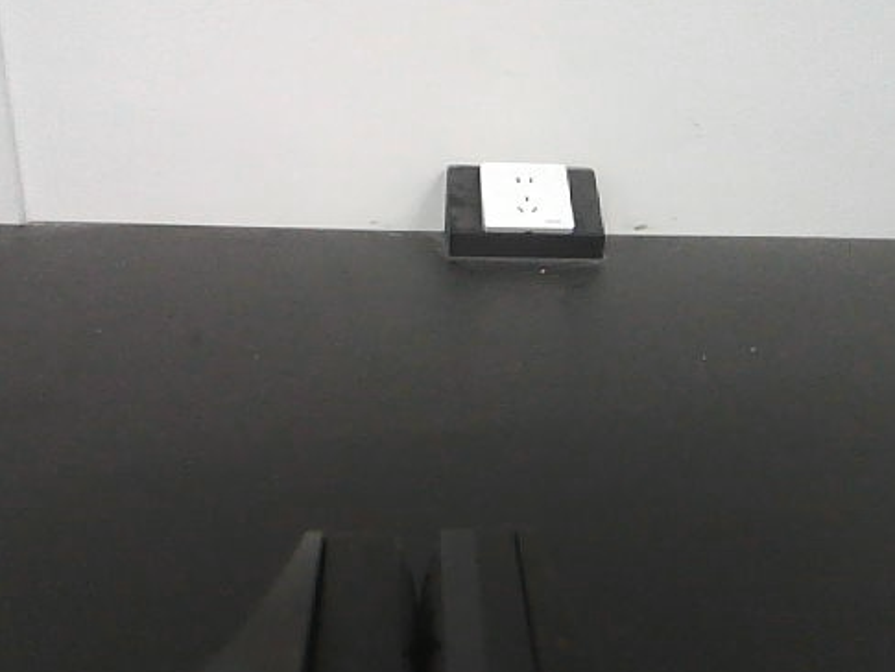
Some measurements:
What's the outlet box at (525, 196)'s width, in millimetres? Around 82 mm.
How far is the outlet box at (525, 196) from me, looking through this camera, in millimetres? Around 858 mm.
